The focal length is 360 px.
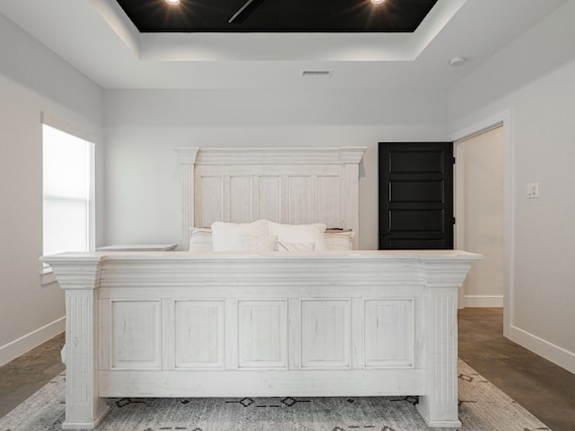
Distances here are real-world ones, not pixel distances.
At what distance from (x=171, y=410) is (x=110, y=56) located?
3.19 metres

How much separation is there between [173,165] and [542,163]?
3763 millimetres

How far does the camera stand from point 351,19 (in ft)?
11.0

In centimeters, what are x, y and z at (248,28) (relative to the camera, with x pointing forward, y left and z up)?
(347, 38, 181)

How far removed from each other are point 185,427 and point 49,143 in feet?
9.86

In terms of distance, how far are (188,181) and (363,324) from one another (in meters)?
2.95

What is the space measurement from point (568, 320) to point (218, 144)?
376cm

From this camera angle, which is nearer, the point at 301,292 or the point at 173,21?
the point at 301,292

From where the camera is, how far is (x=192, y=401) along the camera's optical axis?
210 cm

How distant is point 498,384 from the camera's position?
2.45 metres

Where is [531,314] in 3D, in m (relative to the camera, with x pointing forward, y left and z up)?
(3.13, -2.07, -0.84)

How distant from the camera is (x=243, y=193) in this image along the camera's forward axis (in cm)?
427

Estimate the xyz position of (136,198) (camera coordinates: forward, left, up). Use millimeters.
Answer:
(4414, 1872, 213)

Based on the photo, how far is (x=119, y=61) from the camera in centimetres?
355

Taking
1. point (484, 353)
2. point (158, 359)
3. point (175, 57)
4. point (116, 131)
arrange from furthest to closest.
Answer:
point (116, 131), point (175, 57), point (484, 353), point (158, 359)

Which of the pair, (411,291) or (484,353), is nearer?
(411,291)

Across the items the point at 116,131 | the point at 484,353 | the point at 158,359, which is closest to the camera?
the point at 158,359

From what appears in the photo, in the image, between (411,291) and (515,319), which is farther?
(515,319)

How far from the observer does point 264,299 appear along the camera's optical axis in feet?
6.16

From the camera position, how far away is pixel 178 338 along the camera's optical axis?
1860 mm

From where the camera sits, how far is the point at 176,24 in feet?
11.1

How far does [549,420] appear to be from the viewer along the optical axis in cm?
200

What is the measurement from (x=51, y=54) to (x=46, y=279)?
211 centimetres
